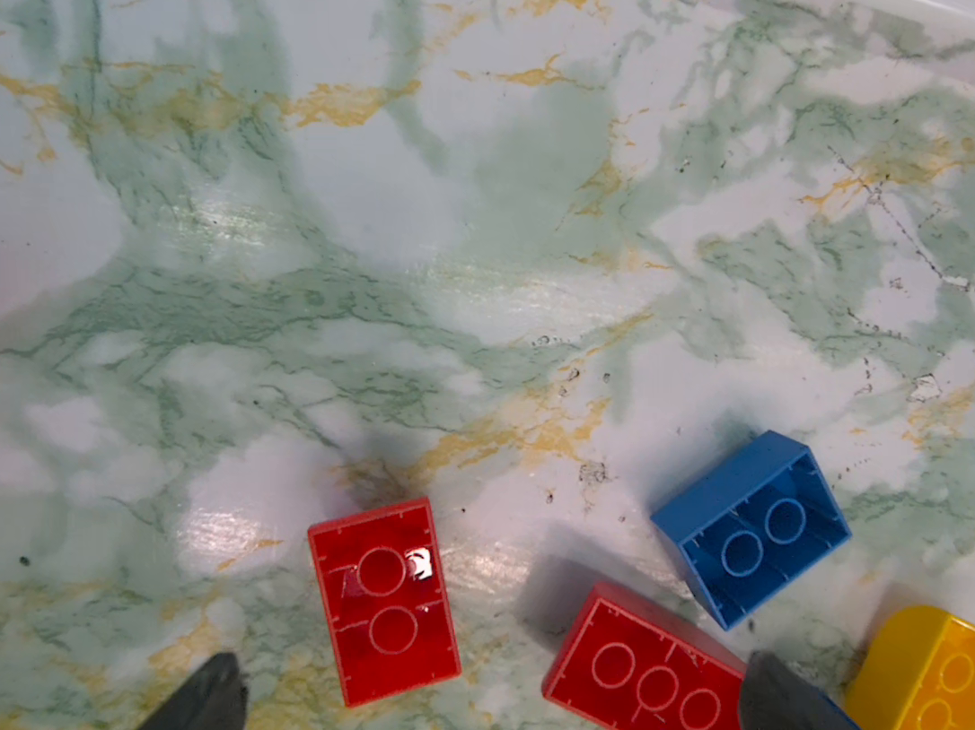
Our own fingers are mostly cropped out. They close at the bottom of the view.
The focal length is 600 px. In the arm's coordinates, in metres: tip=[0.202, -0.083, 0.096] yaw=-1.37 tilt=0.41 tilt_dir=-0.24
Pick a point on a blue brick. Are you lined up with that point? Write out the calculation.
Blue brick: pixel (753, 524)
Spot straight below the gripper: (432, 514)
Error right in the picture ≈ 0.098 m
Error up in the picture ≈ -0.011 m
Picture right, in the arm's axes = (cos(yaw), sin(yaw)) = (cos(-1.37), sin(-1.37)) = (0.199, -0.980)
Picture up, in the arm's axes = (-sin(yaw), cos(yaw)) = (0.980, 0.199)
Move = error right * picture right + error up * picture up = 0.098 * (0.199, -0.980) + (-0.011) * (0.980, 0.199) = (0.009, -0.098) m
Target = tip + move = (0.202, -0.083) + (0.009, -0.098) = (0.211, -0.181) m
Distance to move = sqrt(0.009^2 + (-0.098)^2) = 0.098 m
Lined up (within 0.02 m)? 0.098 >= 0.02, so no
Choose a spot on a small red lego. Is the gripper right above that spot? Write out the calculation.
Small red lego: pixel (376, 553)
Spot straight below the gripper: (432, 514)
Error right in the picture ≈ -0.015 m
Error up in the picture ≈ -0.009 m
Picture right, in the arm's axes = (cos(yaw), sin(yaw)) = (cos(-1.37), sin(-1.37)) = (0.199, -0.980)
Picture up, in the arm's axes = (-sin(yaw), cos(yaw)) = (0.980, 0.199)
Move = error right * picture right + error up * picture up = -0.015 * (0.199, -0.980) + (-0.009) * (0.980, 0.199) = (-0.012, 0.013) m
Target = tip + move = (0.202, -0.083) + (-0.012, 0.013) = (0.190, -0.070) m
Distance to move = sqrt((-0.012)^2 + 0.013^2) = 0.018 m
Lined up (within 0.02 m)? 0.018 < 0.02, so yes
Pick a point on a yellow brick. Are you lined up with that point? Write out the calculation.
Yellow brick: pixel (921, 696)
Spot straight below the gripper: (432, 514)
Error right in the picture ≈ 0.158 m
Error up in the picture ≈ -0.068 m
Picture right, in the arm's axes = (cos(yaw), sin(yaw)) = (cos(-1.37), sin(-1.37)) = (0.199, -0.980)
Picture up, in the arm's axes = (-sin(yaw), cos(yaw)) = (0.980, 0.199)
Move = error right * picture right + error up * picture up = 0.158 * (0.199, -0.980) + (-0.068) * (0.980, 0.199) = (-0.035, -0.168) m
Target = tip + move = (0.202, -0.083) + (-0.035, -0.168) = (0.167, -0.251) m
Distance to move = sqrt((-0.035)^2 + (-0.168)^2) = 0.172 m
Lined up (within 0.02 m)? 0.172 >= 0.02, so no
